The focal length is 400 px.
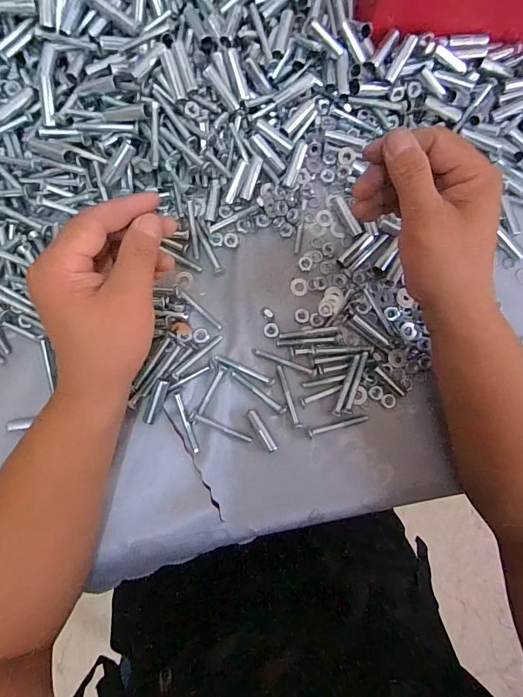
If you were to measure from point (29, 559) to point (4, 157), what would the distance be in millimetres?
319

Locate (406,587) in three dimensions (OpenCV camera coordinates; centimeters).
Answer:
(18.5, 30.4, 50.9)

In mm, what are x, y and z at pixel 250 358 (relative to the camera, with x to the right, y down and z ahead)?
(-9, 9, 351)

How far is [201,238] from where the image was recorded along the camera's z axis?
0.359 metres

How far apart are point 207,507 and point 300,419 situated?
4.20 inches

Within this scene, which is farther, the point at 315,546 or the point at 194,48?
the point at 315,546

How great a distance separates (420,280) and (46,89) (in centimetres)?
34.3

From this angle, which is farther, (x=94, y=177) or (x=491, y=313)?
(x=94, y=177)

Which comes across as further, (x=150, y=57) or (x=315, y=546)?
(x=315, y=546)

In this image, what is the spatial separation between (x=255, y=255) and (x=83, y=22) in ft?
0.842

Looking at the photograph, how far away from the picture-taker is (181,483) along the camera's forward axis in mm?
335

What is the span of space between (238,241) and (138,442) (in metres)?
0.197

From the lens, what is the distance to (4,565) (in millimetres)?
260

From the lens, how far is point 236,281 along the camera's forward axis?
36.2 cm

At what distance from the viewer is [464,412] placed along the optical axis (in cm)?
31.3

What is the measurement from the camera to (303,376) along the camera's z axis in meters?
0.355

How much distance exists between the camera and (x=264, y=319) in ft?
1.169

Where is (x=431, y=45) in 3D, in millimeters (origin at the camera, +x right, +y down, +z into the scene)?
(148, -265, 351)

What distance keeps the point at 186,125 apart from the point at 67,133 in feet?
0.337

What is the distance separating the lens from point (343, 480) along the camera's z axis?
349mm

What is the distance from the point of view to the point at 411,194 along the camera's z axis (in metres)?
0.254

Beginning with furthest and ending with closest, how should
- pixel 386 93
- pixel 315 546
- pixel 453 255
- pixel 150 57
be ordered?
1. pixel 315 546
2. pixel 386 93
3. pixel 150 57
4. pixel 453 255

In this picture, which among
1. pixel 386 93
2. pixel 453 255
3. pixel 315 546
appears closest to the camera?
pixel 453 255
